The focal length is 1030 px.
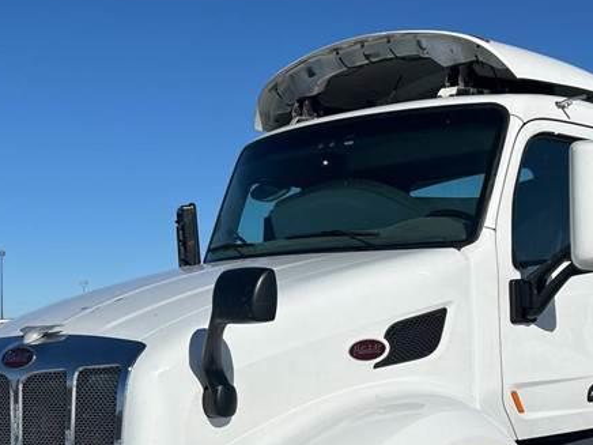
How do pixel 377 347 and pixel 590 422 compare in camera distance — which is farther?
pixel 590 422

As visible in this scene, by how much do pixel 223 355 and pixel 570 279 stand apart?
2022 millimetres

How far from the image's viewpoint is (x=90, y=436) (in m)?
3.34

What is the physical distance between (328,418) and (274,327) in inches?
14.7

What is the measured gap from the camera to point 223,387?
10.8 feet

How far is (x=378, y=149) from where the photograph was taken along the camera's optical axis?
4.82 metres

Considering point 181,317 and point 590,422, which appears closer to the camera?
point 181,317

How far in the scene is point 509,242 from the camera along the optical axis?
14.3 ft

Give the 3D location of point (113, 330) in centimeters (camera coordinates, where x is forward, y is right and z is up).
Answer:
(359, -63, -37)

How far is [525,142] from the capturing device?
182 inches

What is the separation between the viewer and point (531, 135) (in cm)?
467

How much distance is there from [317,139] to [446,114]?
70cm

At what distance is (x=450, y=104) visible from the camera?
4739 millimetres

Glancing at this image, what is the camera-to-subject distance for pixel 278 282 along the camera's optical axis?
3932mm

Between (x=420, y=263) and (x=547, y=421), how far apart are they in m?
1.05

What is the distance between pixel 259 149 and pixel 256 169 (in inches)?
5.0

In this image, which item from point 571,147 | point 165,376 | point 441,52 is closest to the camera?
point 165,376

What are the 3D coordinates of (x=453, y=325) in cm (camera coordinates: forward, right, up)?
(403, 63, -41)

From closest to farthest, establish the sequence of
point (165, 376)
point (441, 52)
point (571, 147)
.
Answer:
point (165, 376) → point (571, 147) → point (441, 52)

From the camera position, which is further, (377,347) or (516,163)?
(516,163)

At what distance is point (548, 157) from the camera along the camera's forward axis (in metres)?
4.80

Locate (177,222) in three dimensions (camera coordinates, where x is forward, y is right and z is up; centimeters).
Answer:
(606, -68, -1)

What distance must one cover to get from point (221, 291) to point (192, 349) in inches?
12.3
